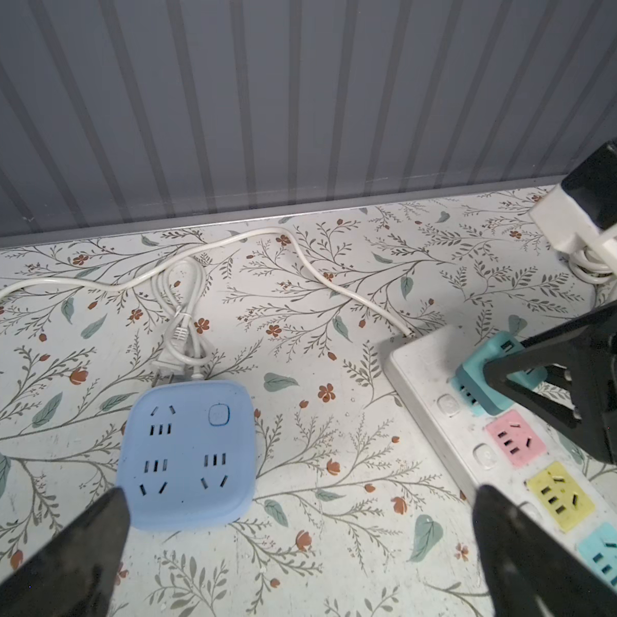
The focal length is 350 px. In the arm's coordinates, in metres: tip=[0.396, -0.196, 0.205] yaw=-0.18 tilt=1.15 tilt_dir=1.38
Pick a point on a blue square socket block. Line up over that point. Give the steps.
Blue square socket block: pixel (187, 454)
Spot straight below the gripper: (291, 572)
Gap right in the picture: about -0.078 m
Gap up in the picture: about 0.065 m
Picture right, in the arm's axes = (cos(yaw), sin(yaw)) = (cos(-0.18), sin(-0.18)) = (0.984, -0.179)
Picture up, in the arm's axes = (-sin(yaw), cos(yaw)) = (0.179, 0.984)
Move = gap right * picture right + gap up * picture up = -0.078 * (0.984, -0.179) + 0.065 * (0.179, 0.984) = (-0.065, 0.078) m
Target = tip + move = (0.396, -0.196) + (-0.065, 0.078) = (0.331, -0.118) m
Distance to move = sqrt((-0.065)^2 + 0.078^2) = 0.102 m
Lined up before moving (within 0.02 m)? 0.102 >= 0.02, so no
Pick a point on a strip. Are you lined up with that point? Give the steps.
Strip: pixel (436, 368)
Spot straight below the gripper: (291, 572)
Gap right in the picture: about 0.124 m
Gap up in the picture: about 0.132 m
Picture right, in the arm's axes = (cos(yaw), sin(yaw)) = (cos(-0.18), sin(-0.18)) = (0.984, -0.179)
Picture up, in the arm's axes = (-sin(yaw), cos(yaw)) = (0.179, 0.984)
Move = gap right * picture right + gap up * picture up = 0.124 * (0.984, -0.179) + 0.132 * (0.179, 0.984) = (0.146, 0.108) m
Target = tip + move = (0.396, -0.196) + (0.146, 0.108) = (0.542, -0.088) m
Distance to move = sqrt(0.146^2 + 0.108^2) = 0.182 m
Lined up (within 0.02 m)? 0.182 >= 0.02, so no
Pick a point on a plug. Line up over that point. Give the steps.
Plug: pixel (476, 376)
Spot straight below the gripper: (291, 572)
Gap right in the picture: about 0.133 m
Gap up in the picture: about 0.103 m
Picture right, in the arm's axes = (cos(yaw), sin(yaw)) = (cos(-0.18), sin(-0.18)) = (0.984, -0.179)
Picture up, in the arm's axes = (-sin(yaw), cos(yaw)) = (0.179, 0.984)
Move = gap right * picture right + gap up * picture up = 0.133 * (0.984, -0.179) + 0.103 * (0.179, 0.984) = (0.149, 0.078) m
Target = tip + move = (0.396, -0.196) + (0.149, 0.078) = (0.545, -0.118) m
Distance to move = sqrt(0.149^2 + 0.078^2) = 0.168 m
Lined up before moving (within 0.02 m)? 0.168 >= 0.02, so no
